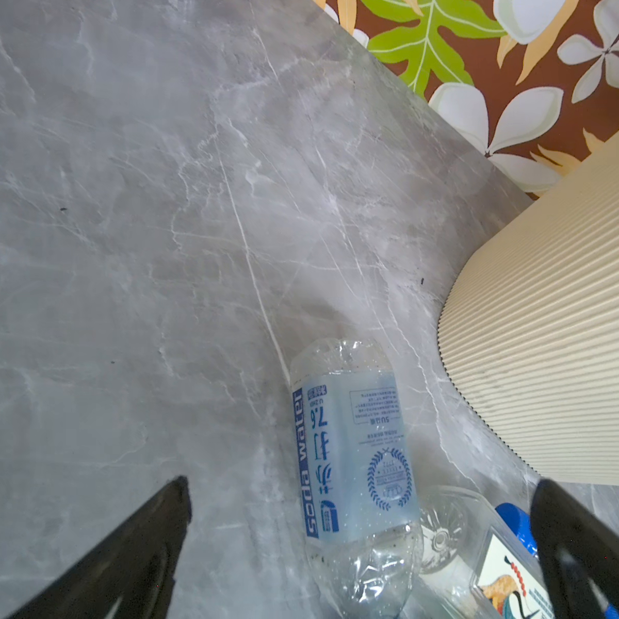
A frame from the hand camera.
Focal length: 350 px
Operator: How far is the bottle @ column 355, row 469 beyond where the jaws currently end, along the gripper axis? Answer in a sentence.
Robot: Measured along the approach axis, the fingertips are short of the bottle @ column 355, row 469 by 6.3 centimeters.
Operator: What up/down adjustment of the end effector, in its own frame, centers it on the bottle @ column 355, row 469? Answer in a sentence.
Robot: The up/down move of the end effector in its own frame that lines it up with the bottle @ column 355, row 469 is 6.3 centimeters down.
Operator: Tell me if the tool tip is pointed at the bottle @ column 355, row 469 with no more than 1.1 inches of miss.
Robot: no
